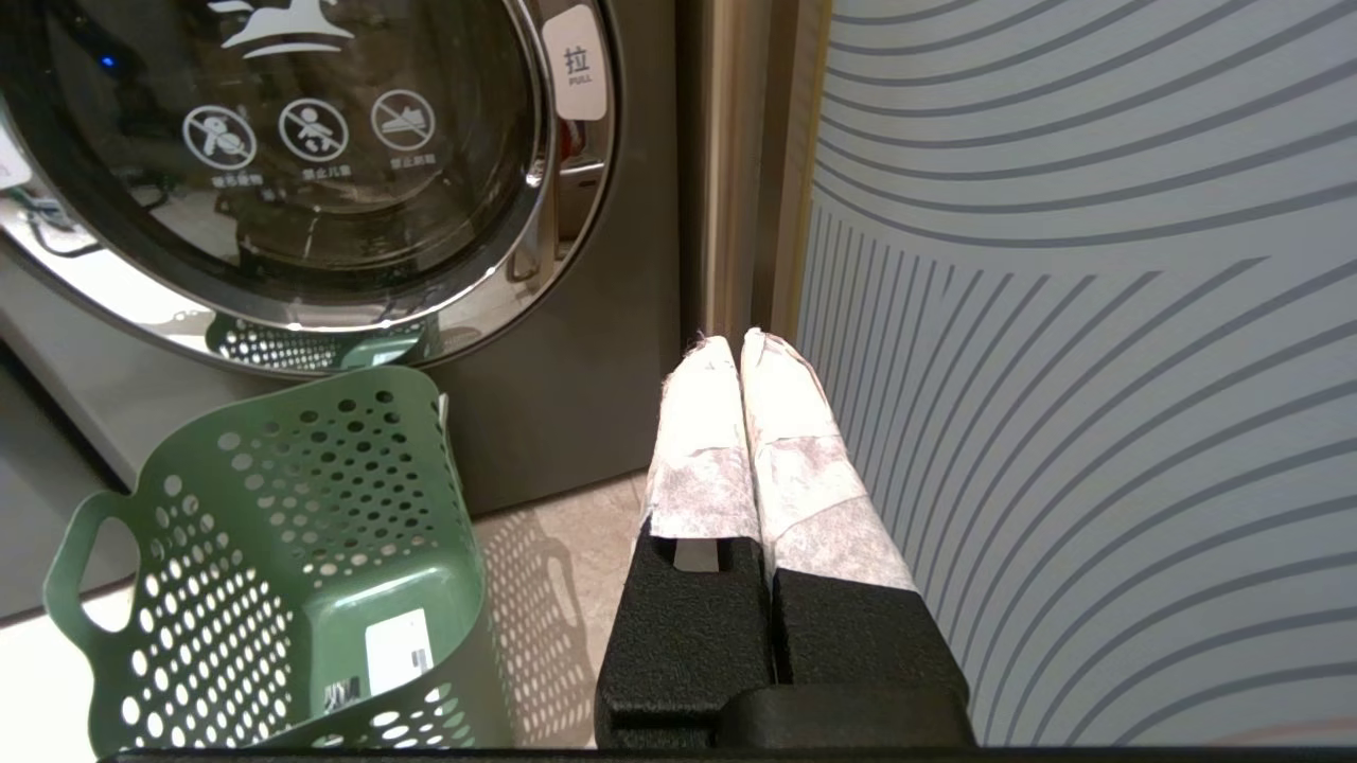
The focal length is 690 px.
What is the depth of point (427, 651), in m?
0.817
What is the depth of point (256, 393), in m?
0.731
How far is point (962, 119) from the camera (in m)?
0.248
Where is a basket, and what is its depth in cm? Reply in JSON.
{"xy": [306, 551], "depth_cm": 82.0}
